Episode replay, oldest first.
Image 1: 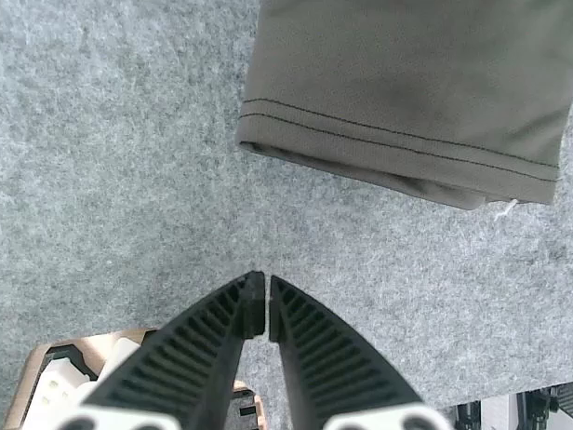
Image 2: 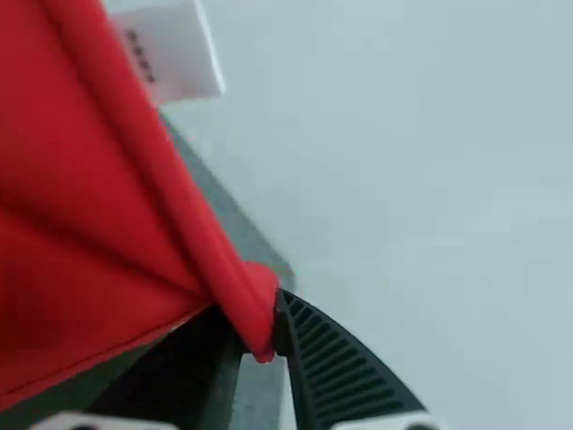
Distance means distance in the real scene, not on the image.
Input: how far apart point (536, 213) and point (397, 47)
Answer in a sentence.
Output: As the crow flies, point (536, 213) to point (397, 47) is 35.1 cm.
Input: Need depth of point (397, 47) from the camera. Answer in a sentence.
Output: By my estimate, point (397, 47) is 52.5 cm from the camera.
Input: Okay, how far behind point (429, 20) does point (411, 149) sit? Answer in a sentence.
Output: Relative to the camera, point (411, 149) is deeper than point (429, 20) by 11.5 cm.
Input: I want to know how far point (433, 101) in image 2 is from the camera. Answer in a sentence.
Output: Point (433, 101) in image 2 is at a depth of 56.6 cm.
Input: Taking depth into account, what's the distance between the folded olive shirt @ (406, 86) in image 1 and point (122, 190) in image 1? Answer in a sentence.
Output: The segment joining the folded olive shirt @ (406, 86) in image 1 and point (122, 190) in image 1 has a length of 15.9 cm.
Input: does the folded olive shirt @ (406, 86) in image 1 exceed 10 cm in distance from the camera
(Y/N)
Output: Y
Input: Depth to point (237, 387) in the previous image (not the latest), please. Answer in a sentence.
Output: Relative to the camera, point (237, 387) in the previous image (not the latest) sits at a depth of 26.7 cm.
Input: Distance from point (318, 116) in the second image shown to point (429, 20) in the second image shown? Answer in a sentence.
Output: Measured point to point, point (429, 20) in the second image shown and point (318, 116) in the second image shown are 18.2 cm apart.
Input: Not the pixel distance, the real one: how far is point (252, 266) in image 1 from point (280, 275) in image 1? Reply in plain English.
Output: Straight-line distance, point (252, 266) in image 1 to point (280, 275) in image 1: 1.8 cm.
